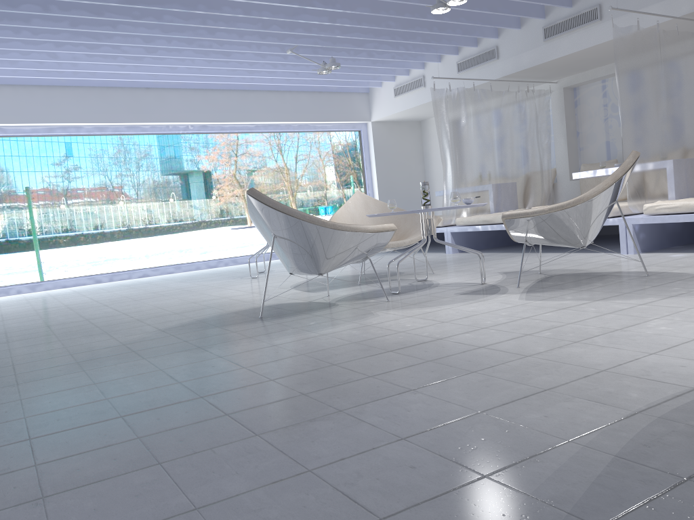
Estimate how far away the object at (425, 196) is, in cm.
414.1
